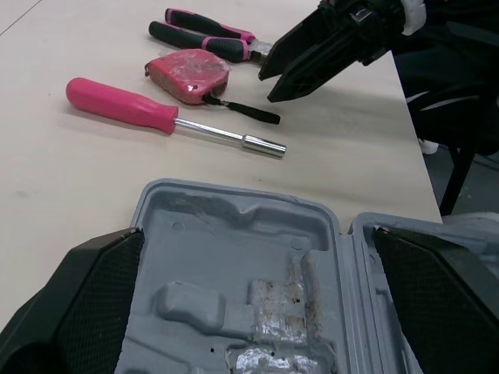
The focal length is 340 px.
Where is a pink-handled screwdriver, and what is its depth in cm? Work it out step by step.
Position in the image: (110, 102)
Endpoints: (66, 89), (284, 152)
Apparent size = √((284 − 66)² + (152 − 89)²) = 227 px
True size ≈ 17.3 cm
Depth = focal length × true size ÷ apparent size = 340 × 17.3 ÷ 227 = 25.9 cm
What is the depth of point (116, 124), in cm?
26.7
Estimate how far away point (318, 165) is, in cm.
26.4
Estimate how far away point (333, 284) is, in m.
0.191
